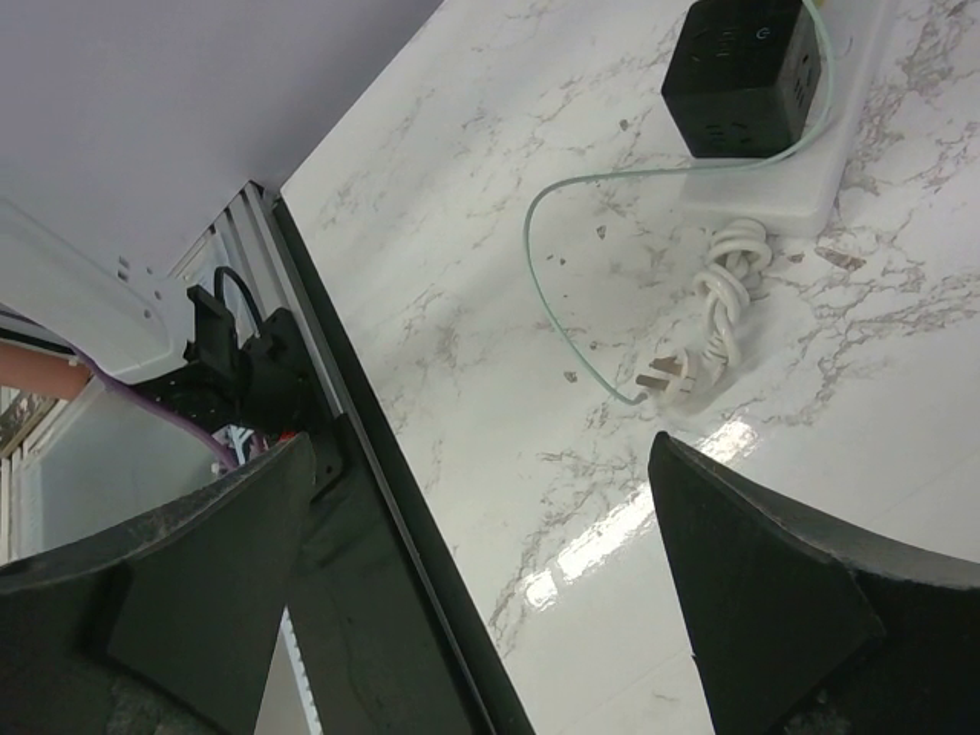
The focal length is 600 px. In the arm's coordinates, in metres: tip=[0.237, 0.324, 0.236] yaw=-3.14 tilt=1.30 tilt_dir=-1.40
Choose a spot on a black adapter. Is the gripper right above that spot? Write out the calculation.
Black adapter: at (743, 75)
Where the gripper would land: (697, 537)
Offset right in the picture ≈ 0.073 m
Offset up in the picture ≈ 0.203 m
Picture right, in the arm's axes = (cos(yaw), sin(yaw)) = (cos(-3.14), sin(-3.14)) = (-1.000, -0.002)
Picture up, in the arm's axes = (-sin(yaw), cos(yaw)) = (0.002, -1.000)
Move = offset right · picture right + offset up · picture up = 0.073 · (-1.000, -0.002) + 0.203 · (0.002, -1.000) = (-0.073, -0.203) m
Goal = tip + move = (0.237, 0.324) + (-0.073, -0.203) = (0.164, 0.121) m
Distance to move = √((-0.073)² + (-0.203)²) = 0.216 m
Lined up (within 0.02 m)? 0.216 ≥ 0.02, so no
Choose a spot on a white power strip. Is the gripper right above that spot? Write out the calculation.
White power strip: at (790, 195)
Where the gripper would land: (697, 537)
Offset right in the picture ≈ 0.081 m
Offset up in the picture ≈ 0.169 m
Picture right, in the arm's axes = (cos(yaw), sin(yaw)) = (cos(-3.14), sin(-3.14)) = (-1.000, -0.002)
Picture up, in the arm's axes = (-sin(yaw), cos(yaw)) = (0.002, -1.000)
Move = offset right · picture right + offset up · picture up = 0.081 · (-1.000, -0.002) + 0.169 · (0.002, -1.000) = (-0.081, -0.169) m
Goal = tip + move = (0.237, 0.324) + (-0.081, -0.169) = (0.156, 0.155) m
Distance to move = √((-0.081)² + (-0.169)²) = 0.187 m
Lined up (within 0.02 m)? 0.187 ≥ 0.02, so no
